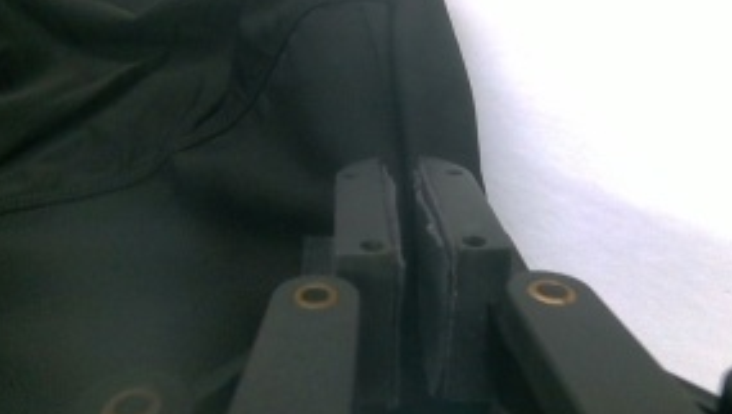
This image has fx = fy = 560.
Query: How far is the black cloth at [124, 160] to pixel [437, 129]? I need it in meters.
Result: ~0.102 meters
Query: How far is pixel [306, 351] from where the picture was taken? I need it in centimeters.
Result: ~6.3 centimeters
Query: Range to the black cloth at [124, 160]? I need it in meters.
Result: ~0.176 meters
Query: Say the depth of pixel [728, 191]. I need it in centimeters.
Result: ~15.0 centimeters
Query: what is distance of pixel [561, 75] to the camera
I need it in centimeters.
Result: ~17.5 centimeters
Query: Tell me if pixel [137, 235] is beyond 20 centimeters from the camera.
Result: No
